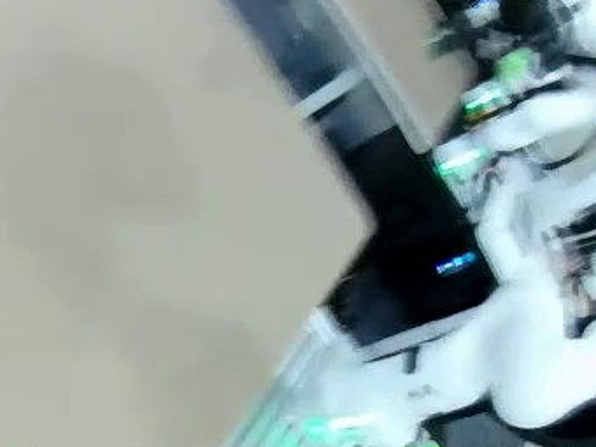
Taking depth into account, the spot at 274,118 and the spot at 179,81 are 0.201 meters apart.
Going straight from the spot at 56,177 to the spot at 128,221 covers 0.093 meters.
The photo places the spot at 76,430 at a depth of 0.497 meters.
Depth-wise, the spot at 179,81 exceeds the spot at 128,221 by 0.176 meters.
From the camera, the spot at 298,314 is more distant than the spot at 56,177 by 0.229 meters.
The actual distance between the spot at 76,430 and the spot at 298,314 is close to 0.383 meters.
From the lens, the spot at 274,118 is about 0.988 meters away.
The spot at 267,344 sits 0.748 meters from the camera.
